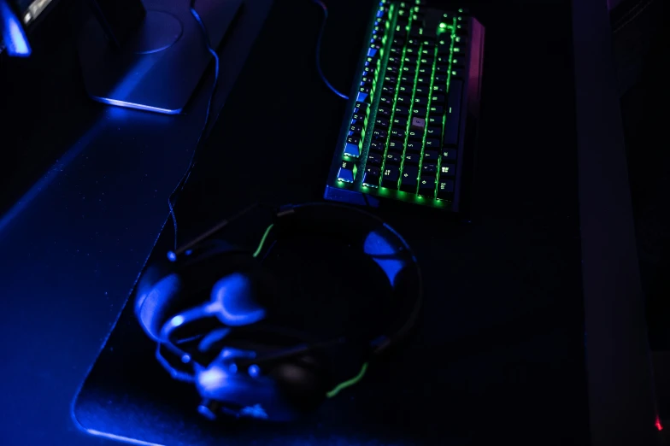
Report the depth value at the headset. Measure in cm. Just the number. 53.6
Would you say the headset is wider than 40 centimeters? No
